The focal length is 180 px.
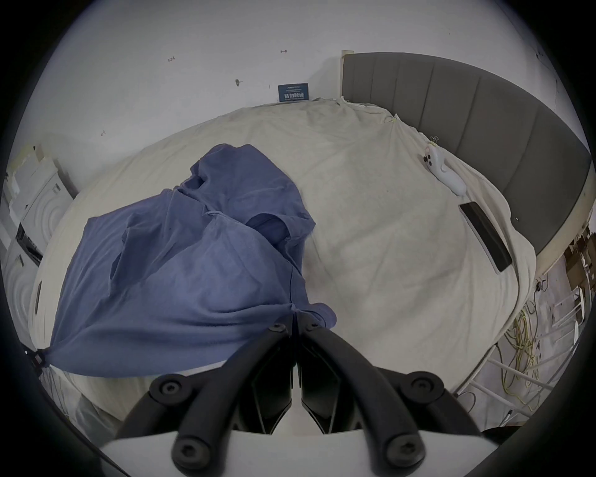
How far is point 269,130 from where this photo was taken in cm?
44.6

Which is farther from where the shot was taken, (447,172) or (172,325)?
(447,172)

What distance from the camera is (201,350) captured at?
0.14 metres

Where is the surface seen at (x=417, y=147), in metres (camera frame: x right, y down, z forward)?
(0.308, -0.237, 0.351)

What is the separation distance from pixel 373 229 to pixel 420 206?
0.361 feet

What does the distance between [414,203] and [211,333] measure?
1.077 ft

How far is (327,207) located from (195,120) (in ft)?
3.45

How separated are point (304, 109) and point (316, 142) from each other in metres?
0.38

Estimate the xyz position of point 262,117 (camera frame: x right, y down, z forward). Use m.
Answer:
(-0.136, -0.461, 0.561)

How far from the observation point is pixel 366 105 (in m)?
0.56

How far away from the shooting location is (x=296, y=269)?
18.3 cm

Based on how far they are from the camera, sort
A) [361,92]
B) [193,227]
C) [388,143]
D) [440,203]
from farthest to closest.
1. [361,92]
2. [388,143]
3. [440,203]
4. [193,227]

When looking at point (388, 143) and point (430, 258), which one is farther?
point (388, 143)

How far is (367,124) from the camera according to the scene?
0.44 meters

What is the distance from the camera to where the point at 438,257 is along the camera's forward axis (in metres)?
0.19

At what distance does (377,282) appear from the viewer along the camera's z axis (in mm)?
180

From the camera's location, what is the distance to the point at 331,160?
1.047ft

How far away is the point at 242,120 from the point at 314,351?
76.0 centimetres

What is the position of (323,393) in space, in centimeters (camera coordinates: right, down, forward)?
(1.2, 7.5, 6.4)

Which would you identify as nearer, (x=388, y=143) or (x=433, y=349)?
(x=433, y=349)

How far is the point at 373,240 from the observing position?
0.21 m

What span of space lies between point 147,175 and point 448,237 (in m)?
0.74

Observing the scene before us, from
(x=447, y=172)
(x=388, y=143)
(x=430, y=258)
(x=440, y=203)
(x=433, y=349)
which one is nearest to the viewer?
(x=433, y=349)
